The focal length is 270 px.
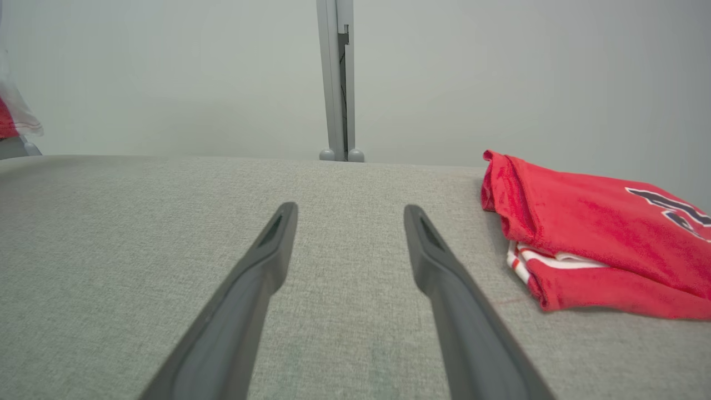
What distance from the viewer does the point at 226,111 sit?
0.640 meters

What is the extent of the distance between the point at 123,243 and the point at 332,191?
195 mm

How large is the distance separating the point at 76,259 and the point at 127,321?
99 millimetres

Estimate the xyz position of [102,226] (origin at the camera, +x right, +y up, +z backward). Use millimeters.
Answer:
(-239, -29, -248)

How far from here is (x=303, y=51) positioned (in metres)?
0.544

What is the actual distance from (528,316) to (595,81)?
558mm

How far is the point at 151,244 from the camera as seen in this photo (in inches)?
8.92

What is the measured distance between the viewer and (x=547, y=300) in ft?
0.547

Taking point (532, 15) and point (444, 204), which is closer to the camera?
point (444, 204)

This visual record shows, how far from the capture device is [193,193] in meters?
0.294

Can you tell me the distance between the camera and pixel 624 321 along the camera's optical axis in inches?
6.55

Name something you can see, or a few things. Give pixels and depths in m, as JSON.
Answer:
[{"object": "table", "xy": [110, 250], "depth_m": 0.222}]

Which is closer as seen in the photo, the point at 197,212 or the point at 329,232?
the point at 329,232

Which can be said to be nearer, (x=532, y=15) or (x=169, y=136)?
(x=532, y=15)

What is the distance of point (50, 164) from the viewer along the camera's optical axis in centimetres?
38.8

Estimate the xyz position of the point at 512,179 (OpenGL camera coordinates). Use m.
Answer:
(0.149, 0.016, -0.253)

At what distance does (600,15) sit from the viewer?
1.440ft

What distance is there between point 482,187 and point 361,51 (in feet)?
1.295
